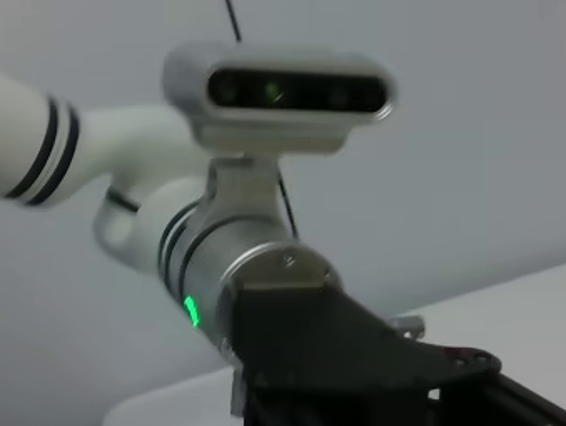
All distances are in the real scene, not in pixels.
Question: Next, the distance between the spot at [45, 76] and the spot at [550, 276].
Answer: 441 millimetres.

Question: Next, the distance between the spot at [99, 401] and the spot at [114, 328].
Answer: 63 millimetres.

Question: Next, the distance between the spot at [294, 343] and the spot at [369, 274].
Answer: 488 millimetres.

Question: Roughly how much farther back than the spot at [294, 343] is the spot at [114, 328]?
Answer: 463 millimetres.

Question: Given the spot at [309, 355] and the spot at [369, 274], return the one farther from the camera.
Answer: The spot at [369, 274].

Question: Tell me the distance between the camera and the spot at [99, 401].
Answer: 847 millimetres.

